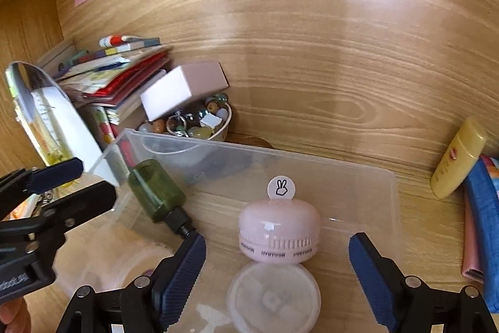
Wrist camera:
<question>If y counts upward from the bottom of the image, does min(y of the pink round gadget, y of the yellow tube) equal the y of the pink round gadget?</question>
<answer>yes</answer>
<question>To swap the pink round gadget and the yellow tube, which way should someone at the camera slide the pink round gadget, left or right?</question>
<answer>right</answer>
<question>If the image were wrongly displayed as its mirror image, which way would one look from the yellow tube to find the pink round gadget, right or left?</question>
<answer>right</answer>
